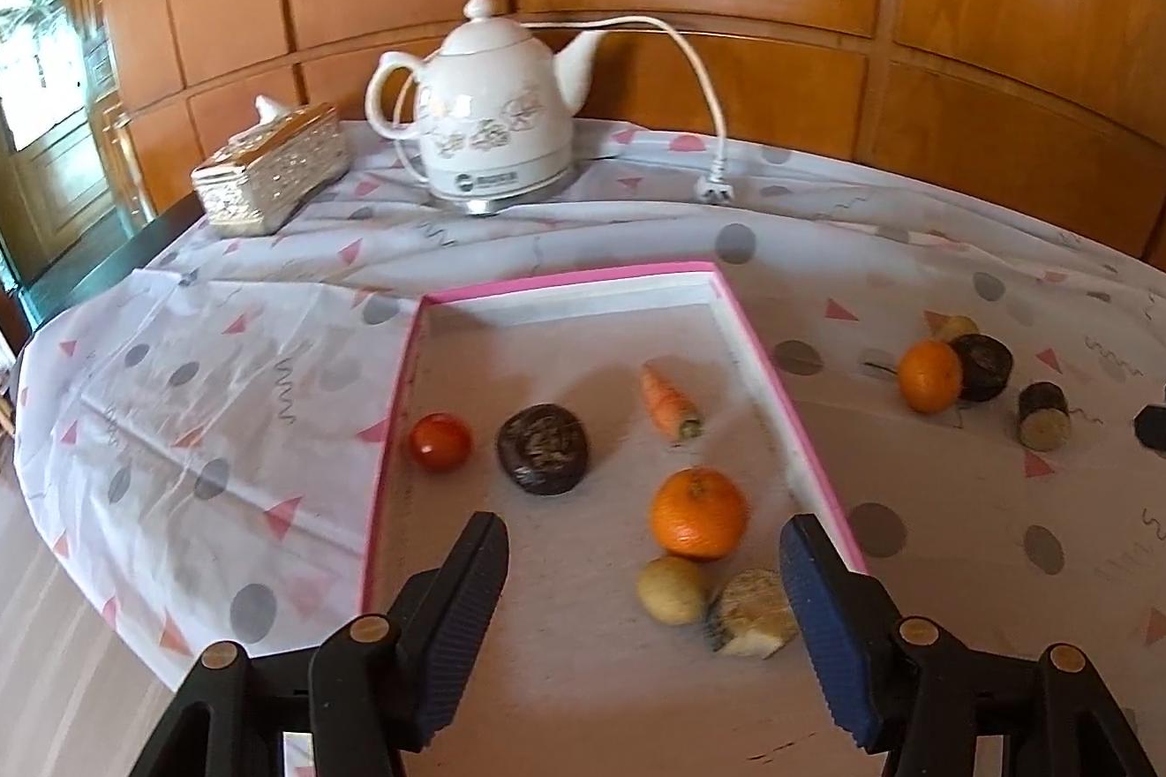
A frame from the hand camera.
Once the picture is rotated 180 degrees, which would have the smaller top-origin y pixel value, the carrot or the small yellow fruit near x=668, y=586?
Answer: the small yellow fruit
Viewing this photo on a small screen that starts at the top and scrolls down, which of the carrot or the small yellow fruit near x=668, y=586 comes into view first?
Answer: the carrot
